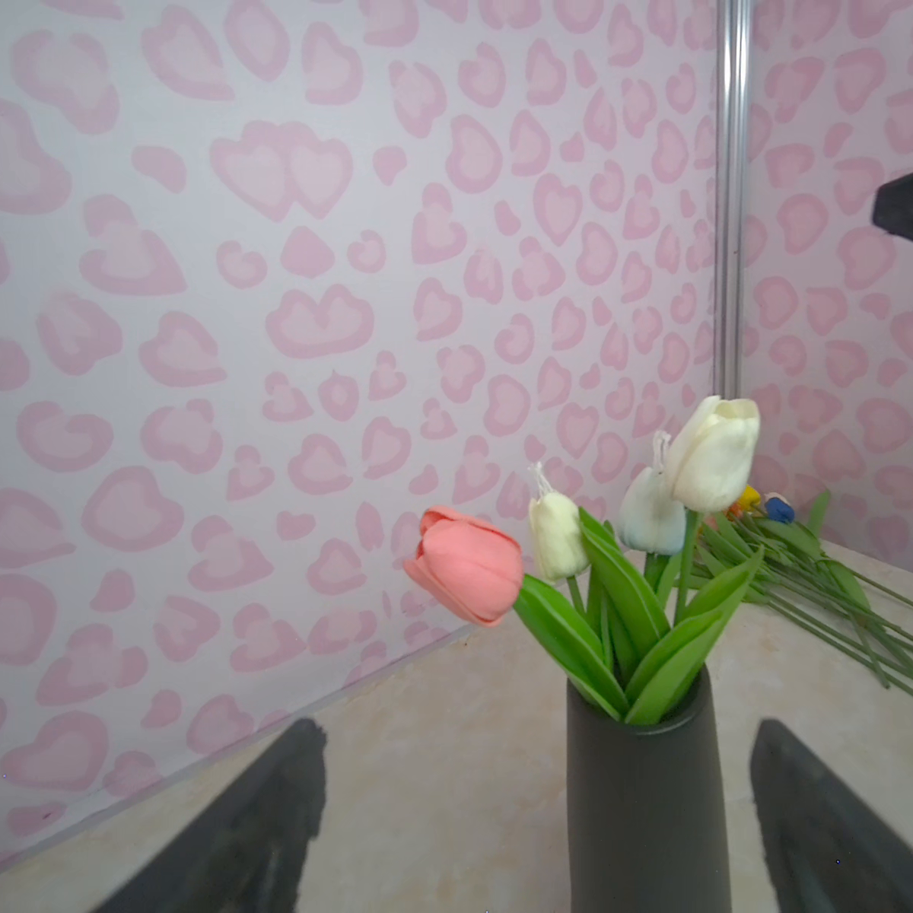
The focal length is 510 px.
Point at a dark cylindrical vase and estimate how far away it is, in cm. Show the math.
Pixel: (644, 777)
Endpoints: (567, 797), (722, 790)
Size in pixels = √((722 − 567)² + (797 − 790)²) = 155 px
Real size ≈ 7.6 cm
Depth = focal length × real size ÷ size in pixels = 510 × 7.6 ÷ 155 = 25.0 cm
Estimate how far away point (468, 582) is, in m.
0.18
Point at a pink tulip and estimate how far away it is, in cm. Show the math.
Pixel: (467, 565)
Endpoints: (418, 546), (519, 590)
Size in pixels = √((519 − 418)² + (590 − 546)²) = 110 px
Real size ≈ 3.9 cm
Depth = focal length × real size ÷ size in pixels = 510 × 3.9 ÷ 110 = 18.1 cm
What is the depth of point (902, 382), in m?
0.65
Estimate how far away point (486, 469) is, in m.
0.65
